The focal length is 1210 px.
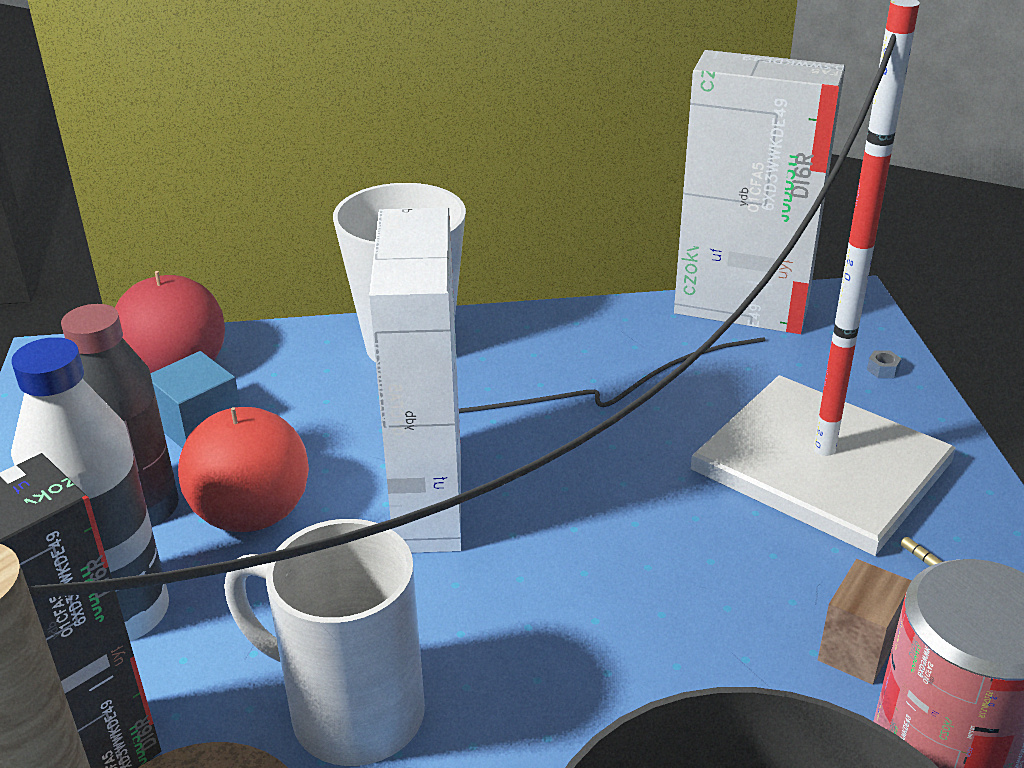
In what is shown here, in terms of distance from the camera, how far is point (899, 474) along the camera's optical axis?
728mm

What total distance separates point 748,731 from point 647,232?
783mm

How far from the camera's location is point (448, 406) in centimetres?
63.8

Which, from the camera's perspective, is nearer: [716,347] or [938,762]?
[938,762]

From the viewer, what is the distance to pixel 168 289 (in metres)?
0.81

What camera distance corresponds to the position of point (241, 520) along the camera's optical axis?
0.68 m

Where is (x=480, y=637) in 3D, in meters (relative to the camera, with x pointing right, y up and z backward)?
(-0.017, -0.135, -0.646)

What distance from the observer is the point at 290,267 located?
1.21 m

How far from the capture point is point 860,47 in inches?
112.54

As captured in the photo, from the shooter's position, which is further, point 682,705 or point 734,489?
point 734,489

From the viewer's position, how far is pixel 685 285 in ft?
2.90

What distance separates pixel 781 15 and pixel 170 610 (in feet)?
2.55

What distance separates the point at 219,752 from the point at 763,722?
26.1 centimetres

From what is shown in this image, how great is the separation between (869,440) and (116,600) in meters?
0.46

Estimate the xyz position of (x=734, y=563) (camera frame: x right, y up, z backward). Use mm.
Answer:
(127, -102, -689)

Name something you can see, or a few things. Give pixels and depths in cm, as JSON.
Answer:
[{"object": "block", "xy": [192, 394], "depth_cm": 75.7}]

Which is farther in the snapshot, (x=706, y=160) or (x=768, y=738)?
(x=706, y=160)

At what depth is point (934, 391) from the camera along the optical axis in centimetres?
82.0
